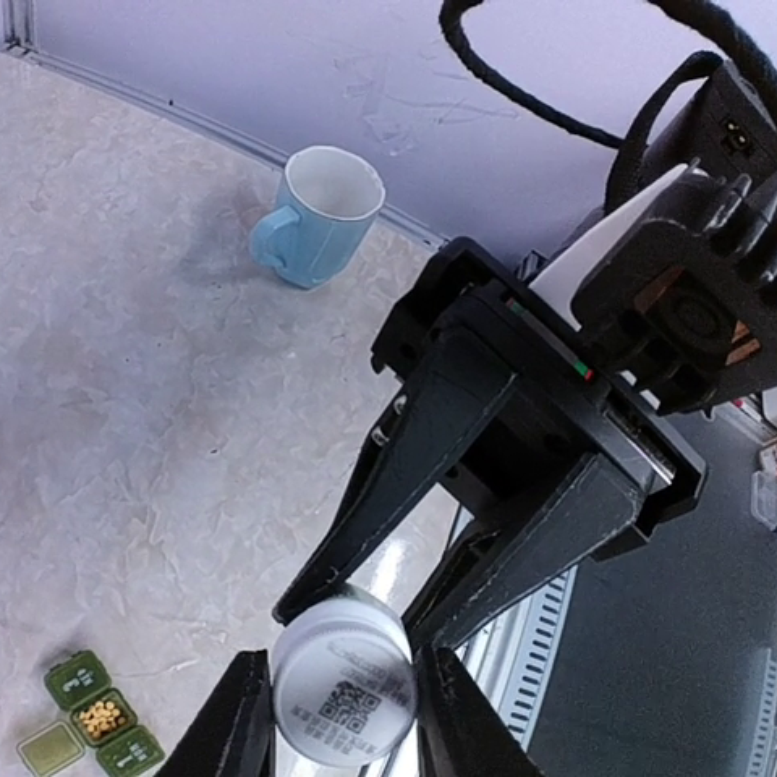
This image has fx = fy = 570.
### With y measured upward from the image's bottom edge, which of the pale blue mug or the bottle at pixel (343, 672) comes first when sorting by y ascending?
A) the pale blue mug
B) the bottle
B) the bottle

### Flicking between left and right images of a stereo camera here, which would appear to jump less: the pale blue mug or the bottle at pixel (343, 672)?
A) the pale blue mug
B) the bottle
A) the pale blue mug

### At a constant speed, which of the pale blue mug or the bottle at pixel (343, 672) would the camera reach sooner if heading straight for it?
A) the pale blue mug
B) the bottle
B) the bottle

